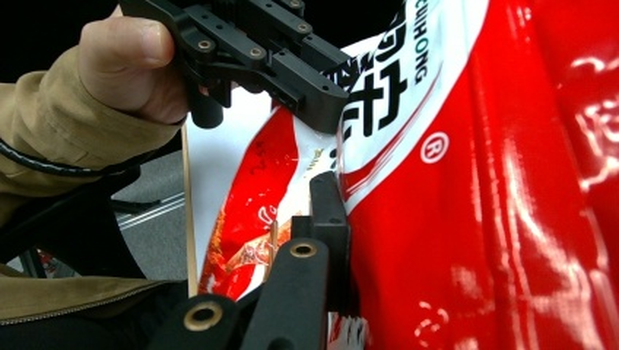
How far does the camera sit from the spot at pixel (82, 306)? Answer in a sentence.
In camera coordinates, the spot at pixel (82, 306) has a depth of 0.302 m.
What's the distance from my viewpoint to the spot at pixel (275, 290)? Answer in a sentence.
The camera sees the spot at pixel (275, 290) at a depth of 0.061 m.
So how far away from us is the spot at pixel (212, 210) in this picture? Answer in a sentence.
From the viewpoint of this photo, the spot at pixel (212, 210) is 0.309 m away.
Report the depth value at the spot at pixel (81, 79). Answer in a sentence.
The distance from the camera to the spot at pixel (81, 79) is 0.201 m.
Which is more close to camera, the spot at pixel (208, 166) or the spot at pixel (121, 201)? Answer in a sentence.
Of the spot at pixel (208, 166) and the spot at pixel (121, 201), the camera is closer to the spot at pixel (208, 166).
Depth to the spot at pixel (216, 25), please. Answer in a sentence.
The image puts the spot at pixel (216, 25) at a depth of 0.156 m.
